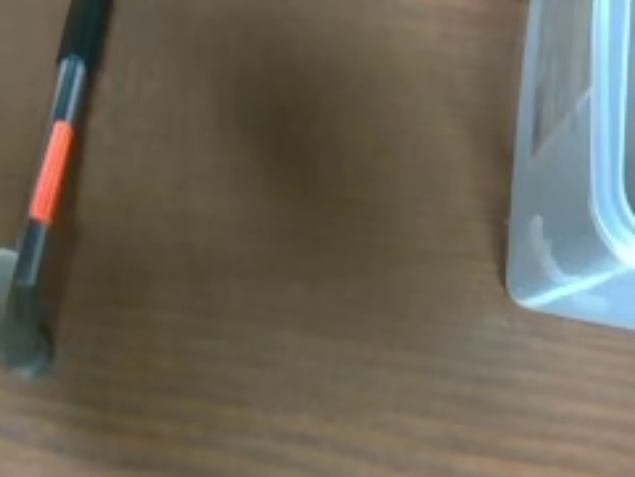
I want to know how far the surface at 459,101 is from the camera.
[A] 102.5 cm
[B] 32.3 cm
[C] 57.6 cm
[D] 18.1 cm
[B]
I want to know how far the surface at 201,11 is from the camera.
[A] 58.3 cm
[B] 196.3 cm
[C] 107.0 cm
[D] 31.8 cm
[D]
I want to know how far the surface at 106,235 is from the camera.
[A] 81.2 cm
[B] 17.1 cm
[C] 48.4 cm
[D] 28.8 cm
[D]
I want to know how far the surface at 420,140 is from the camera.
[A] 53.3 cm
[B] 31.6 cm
[B]
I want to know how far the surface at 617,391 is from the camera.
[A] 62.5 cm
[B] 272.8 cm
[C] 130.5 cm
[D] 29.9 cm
[D]
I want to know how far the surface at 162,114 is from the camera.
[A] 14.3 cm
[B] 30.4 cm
[B]
